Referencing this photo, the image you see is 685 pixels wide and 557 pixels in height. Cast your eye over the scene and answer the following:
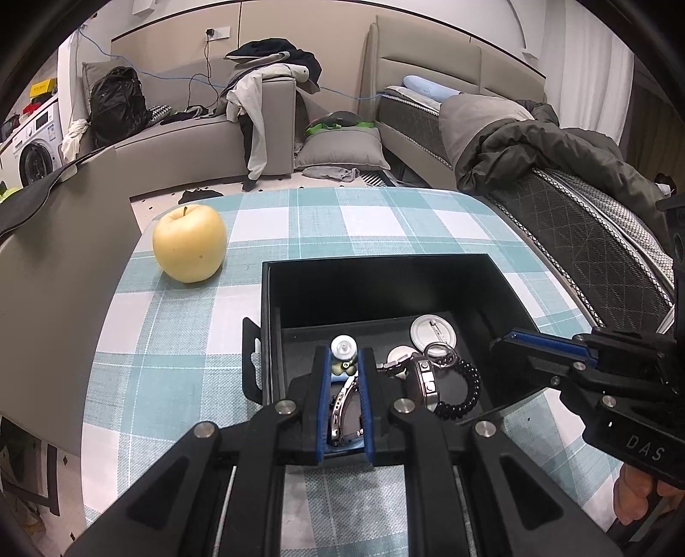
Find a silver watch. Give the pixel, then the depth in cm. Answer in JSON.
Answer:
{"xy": [341, 407], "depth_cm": 14.8}

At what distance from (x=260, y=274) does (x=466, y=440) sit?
0.749 ft

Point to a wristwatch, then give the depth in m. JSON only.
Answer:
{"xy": [422, 377], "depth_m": 0.145}

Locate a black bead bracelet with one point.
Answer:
(465, 394)

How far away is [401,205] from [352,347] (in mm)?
313

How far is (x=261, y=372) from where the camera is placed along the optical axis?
0.109 metres

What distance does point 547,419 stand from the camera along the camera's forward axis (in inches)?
6.36

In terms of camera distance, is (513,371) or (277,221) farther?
(277,221)

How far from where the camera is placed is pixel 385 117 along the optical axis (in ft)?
4.305

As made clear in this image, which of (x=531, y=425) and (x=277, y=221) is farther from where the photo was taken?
(x=277, y=221)

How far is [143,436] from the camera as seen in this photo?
0.419 feet

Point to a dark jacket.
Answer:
[557,145]

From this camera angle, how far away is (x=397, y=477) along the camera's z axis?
13.7 centimetres

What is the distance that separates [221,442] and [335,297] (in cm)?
13.5

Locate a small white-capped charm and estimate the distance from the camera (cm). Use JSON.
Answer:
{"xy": [343, 351], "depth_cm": 11.9}

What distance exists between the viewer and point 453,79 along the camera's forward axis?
4.225ft

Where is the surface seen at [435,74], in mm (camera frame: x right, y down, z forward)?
(633, -1484, 1253)

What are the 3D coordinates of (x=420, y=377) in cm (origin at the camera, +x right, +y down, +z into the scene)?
(4.6, 5.1, 14.6)

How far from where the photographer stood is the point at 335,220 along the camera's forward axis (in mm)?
326

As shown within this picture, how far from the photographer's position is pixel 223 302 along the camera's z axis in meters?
0.222

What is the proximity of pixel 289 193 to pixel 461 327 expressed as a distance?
11.92 inches

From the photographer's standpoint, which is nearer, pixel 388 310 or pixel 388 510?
pixel 388 510

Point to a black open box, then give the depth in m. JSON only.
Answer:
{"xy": [385, 274], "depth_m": 0.182}
